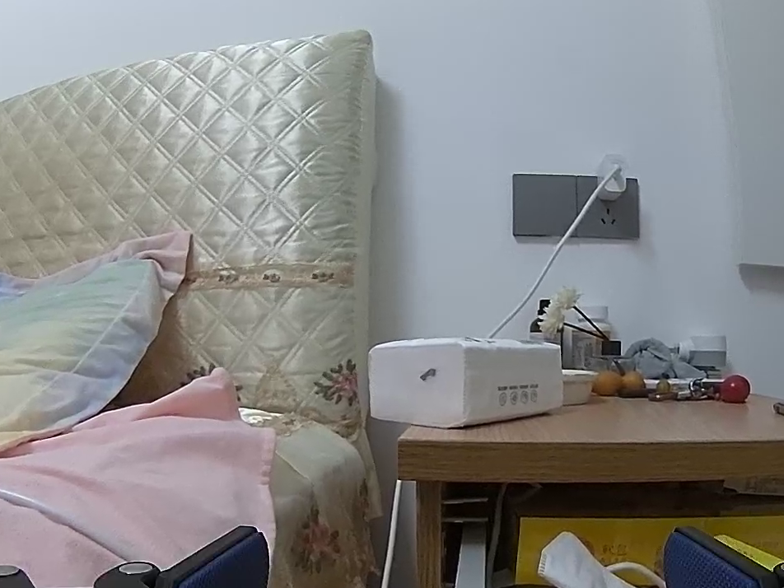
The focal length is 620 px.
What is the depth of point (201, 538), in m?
0.291
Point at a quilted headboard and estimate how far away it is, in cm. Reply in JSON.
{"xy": [246, 149], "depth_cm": 66.0}
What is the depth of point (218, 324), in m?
0.657
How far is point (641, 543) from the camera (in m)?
0.385
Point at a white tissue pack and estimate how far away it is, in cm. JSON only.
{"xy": [429, 380], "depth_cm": 40.6}
